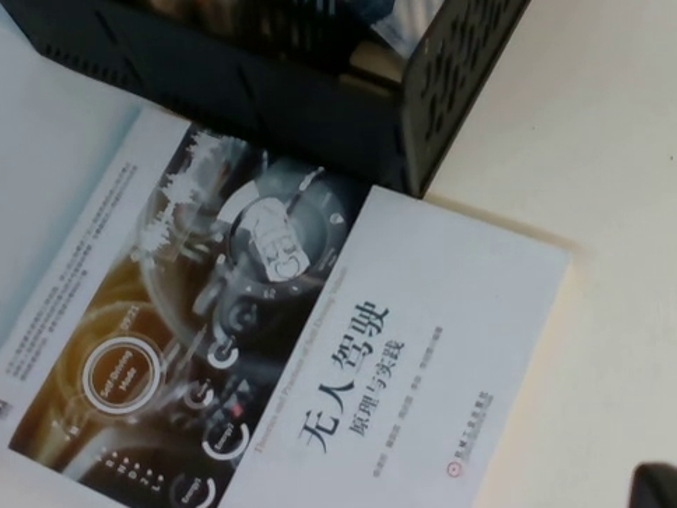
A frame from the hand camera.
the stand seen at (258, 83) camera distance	39 centimeters.
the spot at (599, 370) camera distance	39 centimeters.
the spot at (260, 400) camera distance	40 centimeters.
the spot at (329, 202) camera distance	44 centimeters.
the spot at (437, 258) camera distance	42 centimeters.
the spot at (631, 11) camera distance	46 centimeters.
